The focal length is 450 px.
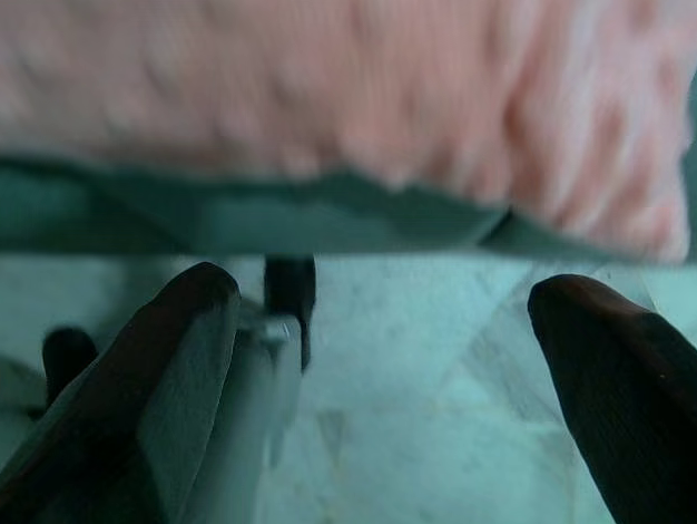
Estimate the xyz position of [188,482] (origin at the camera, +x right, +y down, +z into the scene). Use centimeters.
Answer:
(-2.6, 3.6, 7.4)

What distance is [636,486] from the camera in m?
0.068

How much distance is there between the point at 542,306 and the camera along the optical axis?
10.0 cm

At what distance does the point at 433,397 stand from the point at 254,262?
34.0 centimetres

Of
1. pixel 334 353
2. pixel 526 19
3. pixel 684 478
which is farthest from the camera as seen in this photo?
pixel 334 353

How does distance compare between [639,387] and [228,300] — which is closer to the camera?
[639,387]

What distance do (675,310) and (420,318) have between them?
0.359 m

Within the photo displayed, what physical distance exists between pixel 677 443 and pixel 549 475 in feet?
2.617

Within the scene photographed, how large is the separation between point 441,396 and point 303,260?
0.993 ft

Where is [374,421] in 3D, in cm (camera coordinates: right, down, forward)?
(4.1, 24.6, 70.1)

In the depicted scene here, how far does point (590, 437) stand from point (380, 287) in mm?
571

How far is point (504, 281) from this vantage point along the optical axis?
661 millimetres

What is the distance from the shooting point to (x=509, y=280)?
66.1cm

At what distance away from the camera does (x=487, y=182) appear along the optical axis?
0.404 feet

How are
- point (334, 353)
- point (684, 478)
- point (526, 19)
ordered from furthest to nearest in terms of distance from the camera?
point (334, 353) → point (526, 19) → point (684, 478)

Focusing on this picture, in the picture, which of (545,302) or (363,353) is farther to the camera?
(363,353)

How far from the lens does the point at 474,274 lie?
65.5cm

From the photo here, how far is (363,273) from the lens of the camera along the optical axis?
2.127 feet

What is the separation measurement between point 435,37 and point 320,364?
62.0 cm

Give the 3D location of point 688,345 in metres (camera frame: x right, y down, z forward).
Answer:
(0.051, 0.012, 0.068)

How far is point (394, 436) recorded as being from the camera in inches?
27.88

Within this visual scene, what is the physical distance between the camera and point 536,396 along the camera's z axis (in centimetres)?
70.3

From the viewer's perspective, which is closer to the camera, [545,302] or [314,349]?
[545,302]
